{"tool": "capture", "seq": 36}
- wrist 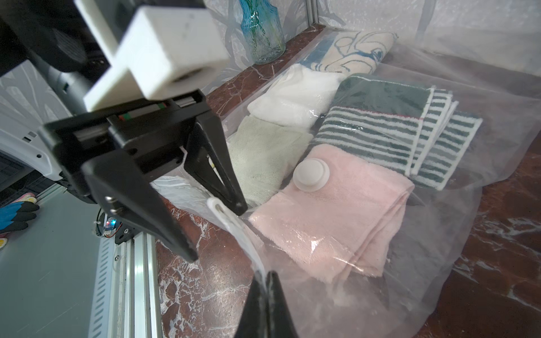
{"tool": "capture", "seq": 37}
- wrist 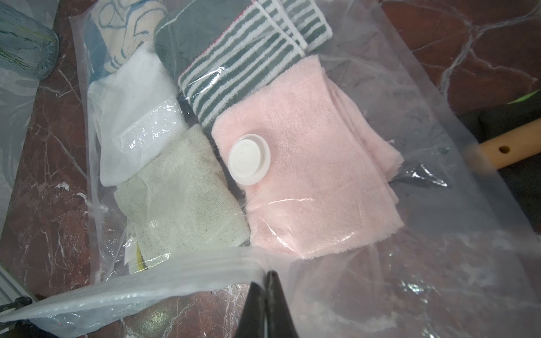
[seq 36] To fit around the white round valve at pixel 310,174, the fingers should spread 5.2 cm.
